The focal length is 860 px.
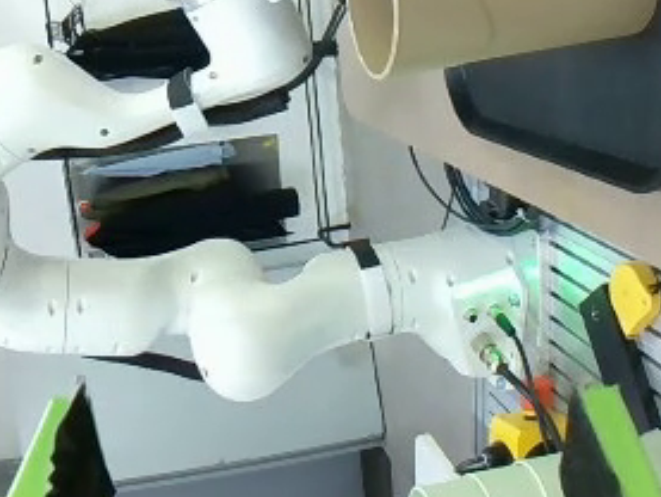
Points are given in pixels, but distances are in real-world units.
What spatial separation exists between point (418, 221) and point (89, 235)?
1.614 metres

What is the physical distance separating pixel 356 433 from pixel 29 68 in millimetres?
4079

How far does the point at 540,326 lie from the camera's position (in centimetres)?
95.4

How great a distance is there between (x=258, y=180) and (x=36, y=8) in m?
1.391

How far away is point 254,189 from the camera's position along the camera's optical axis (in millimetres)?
4117

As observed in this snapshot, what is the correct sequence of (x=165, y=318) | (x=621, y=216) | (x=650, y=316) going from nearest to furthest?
(x=621, y=216)
(x=650, y=316)
(x=165, y=318)

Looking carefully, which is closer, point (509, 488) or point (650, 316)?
point (509, 488)

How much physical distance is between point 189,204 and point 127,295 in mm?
3177

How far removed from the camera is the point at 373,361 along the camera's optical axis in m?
4.592

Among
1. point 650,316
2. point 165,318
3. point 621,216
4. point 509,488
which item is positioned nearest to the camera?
point 621,216

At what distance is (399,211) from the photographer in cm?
365.2

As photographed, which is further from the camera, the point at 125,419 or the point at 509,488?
the point at 125,419

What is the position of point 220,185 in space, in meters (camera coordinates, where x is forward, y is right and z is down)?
(4.084, -0.521, -0.297)

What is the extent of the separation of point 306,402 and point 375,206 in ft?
4.167

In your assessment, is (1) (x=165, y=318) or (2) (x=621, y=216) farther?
(1) (x=165, y=318)

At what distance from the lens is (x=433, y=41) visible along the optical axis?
0.408 metres

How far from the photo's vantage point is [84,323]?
0.930 m

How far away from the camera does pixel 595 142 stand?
0.539 m

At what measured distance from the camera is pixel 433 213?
10.747 ft

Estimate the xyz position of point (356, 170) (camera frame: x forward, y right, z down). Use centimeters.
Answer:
(414.0, 12.6, -37.0)

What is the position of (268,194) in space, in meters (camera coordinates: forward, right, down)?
(4.126, -0.296, -0.255)

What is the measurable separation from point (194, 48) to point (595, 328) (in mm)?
3321

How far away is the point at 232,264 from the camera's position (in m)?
0.947
